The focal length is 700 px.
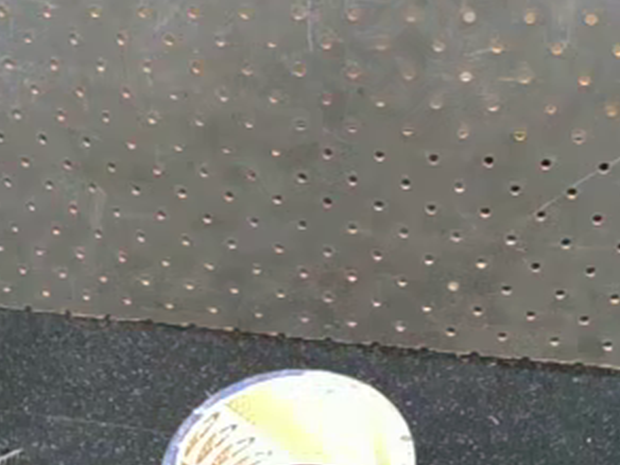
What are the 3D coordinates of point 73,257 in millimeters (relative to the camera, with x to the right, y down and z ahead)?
(-135, 15, 408)

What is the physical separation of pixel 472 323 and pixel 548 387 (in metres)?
0.049

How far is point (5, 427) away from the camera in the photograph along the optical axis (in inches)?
13.32

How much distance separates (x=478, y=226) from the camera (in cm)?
33.5

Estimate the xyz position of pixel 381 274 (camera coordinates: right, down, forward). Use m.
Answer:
(0.037, 0.022, 0.359)

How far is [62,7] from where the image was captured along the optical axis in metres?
0.356

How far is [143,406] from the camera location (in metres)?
0.345

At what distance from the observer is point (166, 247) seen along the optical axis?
0.389 meters

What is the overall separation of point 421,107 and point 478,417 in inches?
5.83

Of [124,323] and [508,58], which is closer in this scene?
[508,58]

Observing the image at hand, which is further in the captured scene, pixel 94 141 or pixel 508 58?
pixel 94 141

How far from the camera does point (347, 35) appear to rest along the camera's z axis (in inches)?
12.64

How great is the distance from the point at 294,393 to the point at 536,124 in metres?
0.160

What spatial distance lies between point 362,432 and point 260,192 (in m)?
0.139

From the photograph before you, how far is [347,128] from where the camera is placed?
0.336 metres

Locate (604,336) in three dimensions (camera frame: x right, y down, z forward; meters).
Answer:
(0.147, 0.052, 0.337)

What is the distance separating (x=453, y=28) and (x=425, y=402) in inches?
6.89

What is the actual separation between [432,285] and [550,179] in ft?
0.263

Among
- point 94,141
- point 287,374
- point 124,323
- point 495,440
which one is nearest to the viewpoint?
point 287,374

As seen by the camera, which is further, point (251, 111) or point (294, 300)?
point (294, 300)

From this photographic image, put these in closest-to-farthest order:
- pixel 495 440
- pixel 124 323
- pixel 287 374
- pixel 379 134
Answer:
pixel 287 374
pixel 495 440
pixel 379 134
pixel 124 323

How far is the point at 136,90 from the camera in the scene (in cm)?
36.1

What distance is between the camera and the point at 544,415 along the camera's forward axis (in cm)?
32.0
